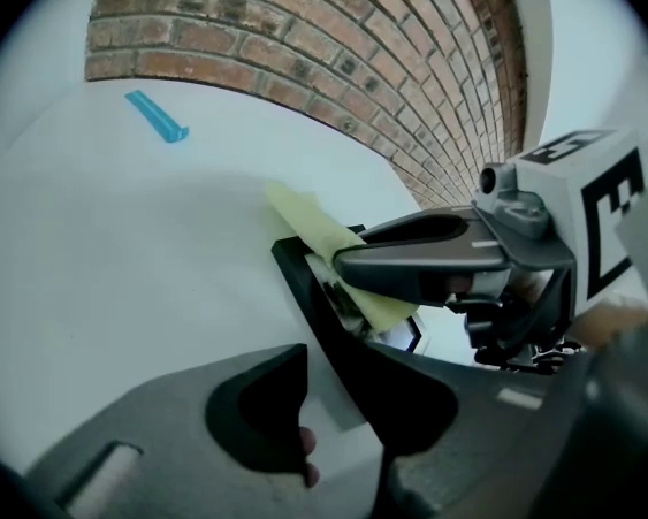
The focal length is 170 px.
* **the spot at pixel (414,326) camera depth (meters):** 0.162
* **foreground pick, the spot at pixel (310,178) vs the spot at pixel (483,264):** spot at pixel (483,264)
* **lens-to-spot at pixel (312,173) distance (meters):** 0.216
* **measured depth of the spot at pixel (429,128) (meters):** 0.460
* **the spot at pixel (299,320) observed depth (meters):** 0.113
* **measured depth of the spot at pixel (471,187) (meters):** 0.981
